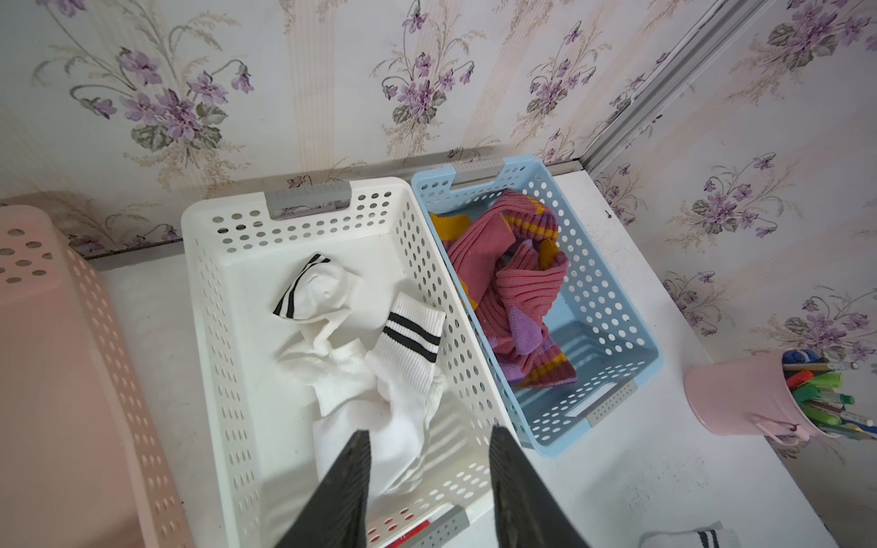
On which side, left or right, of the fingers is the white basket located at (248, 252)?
Left
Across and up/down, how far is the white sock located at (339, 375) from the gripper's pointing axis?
8.5 cm to the left, 11.8 cm down
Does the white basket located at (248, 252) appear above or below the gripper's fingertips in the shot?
Above
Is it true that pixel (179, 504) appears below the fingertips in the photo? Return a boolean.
True
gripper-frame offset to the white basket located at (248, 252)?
19.4 cm to the left, 4.3 cm down, 23.5 cm forward
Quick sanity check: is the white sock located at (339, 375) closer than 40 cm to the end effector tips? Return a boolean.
True
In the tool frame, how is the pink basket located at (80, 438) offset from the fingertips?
27.1 cm to the left, 12.7 cm down, 9.4 cm forward
